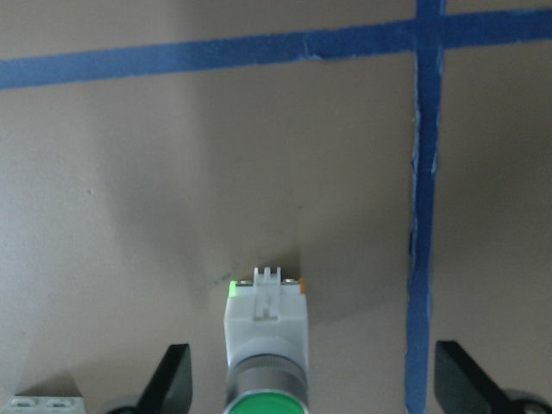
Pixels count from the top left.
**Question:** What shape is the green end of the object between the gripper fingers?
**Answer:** Round, like a disc

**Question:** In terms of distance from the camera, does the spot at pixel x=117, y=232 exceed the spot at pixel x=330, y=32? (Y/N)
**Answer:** Y

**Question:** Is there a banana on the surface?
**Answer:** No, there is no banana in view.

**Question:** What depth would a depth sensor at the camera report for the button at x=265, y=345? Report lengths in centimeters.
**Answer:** 13.4 cm

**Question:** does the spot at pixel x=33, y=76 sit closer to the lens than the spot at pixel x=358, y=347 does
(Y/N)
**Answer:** Y

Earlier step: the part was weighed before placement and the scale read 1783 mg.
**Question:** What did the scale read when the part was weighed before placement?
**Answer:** The scale read 1783 mg.

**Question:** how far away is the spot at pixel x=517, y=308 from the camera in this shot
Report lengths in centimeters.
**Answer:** 18.0 cm

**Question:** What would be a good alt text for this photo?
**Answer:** A gripper hovers over a white part with a metal collar and green end, on a plain surface marked with blue tape.

